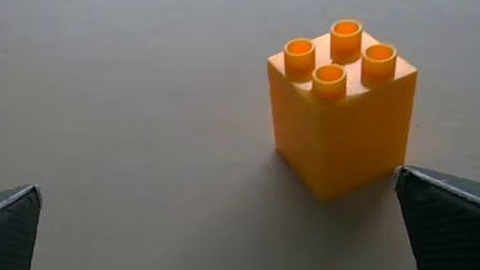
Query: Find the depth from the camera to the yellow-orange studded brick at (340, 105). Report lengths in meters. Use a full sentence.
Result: The yellow-orange studded brick at (340, 105) has a depth from the camera of 0.157 meters.
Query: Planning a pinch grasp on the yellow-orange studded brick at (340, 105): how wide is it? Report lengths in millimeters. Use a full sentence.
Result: The breadth of the yellow-orange studded brick at (340, 105) is about 53 millimeters.
